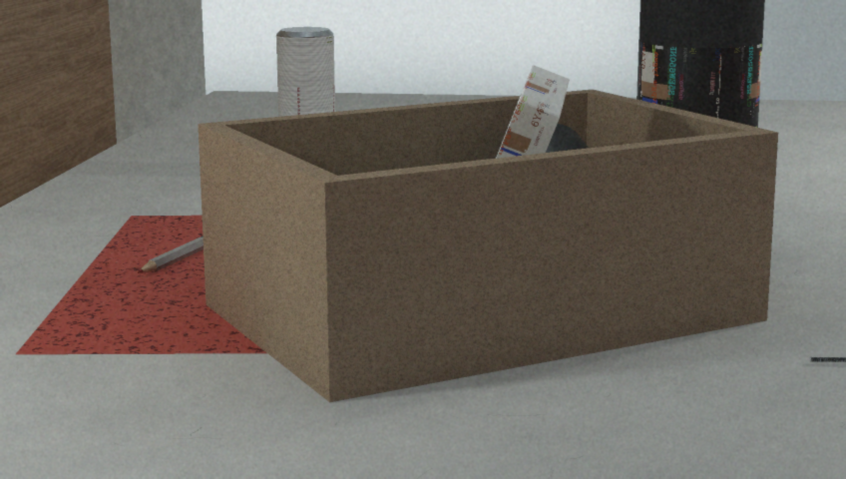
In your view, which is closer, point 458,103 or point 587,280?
point 587,280

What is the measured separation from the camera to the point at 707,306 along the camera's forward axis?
866 mm

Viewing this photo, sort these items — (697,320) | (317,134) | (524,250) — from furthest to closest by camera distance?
(317,134)
(697,320)
(524,250)

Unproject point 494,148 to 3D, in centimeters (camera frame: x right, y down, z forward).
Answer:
(5.0, -6.4, 99.0)

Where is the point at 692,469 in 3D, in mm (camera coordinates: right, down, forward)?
(128, 109, 672)

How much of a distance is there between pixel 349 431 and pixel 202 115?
3.243 feet

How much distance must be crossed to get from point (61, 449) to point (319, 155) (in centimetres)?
30.1

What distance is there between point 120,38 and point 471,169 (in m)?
5.225

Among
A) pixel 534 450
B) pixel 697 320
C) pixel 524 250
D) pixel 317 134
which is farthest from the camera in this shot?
pixel 317 134

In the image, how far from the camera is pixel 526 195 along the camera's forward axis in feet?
2.580

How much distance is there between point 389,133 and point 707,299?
0.239m

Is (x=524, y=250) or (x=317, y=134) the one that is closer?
(x=524, y=250)

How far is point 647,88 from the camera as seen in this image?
1.015 m

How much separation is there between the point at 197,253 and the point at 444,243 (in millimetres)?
336

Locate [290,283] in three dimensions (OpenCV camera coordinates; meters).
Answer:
(-0.073, 0.025, 0.788)

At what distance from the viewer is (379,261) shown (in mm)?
753

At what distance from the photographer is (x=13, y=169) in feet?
5.121

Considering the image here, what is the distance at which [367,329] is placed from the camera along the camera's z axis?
0.759 meters

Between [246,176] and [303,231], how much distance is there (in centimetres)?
8.6

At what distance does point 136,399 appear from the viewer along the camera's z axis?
76.4cm

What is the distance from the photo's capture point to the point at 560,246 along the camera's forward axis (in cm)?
80.5

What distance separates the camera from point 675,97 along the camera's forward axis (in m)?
0.998

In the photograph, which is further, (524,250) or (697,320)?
(697,320)
